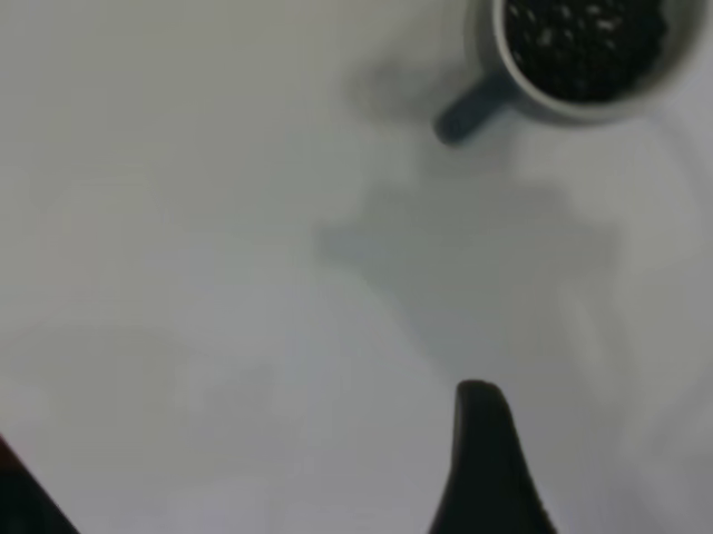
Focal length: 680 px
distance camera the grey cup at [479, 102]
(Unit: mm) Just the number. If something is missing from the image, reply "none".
340
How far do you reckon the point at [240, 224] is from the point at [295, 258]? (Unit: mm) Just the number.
39
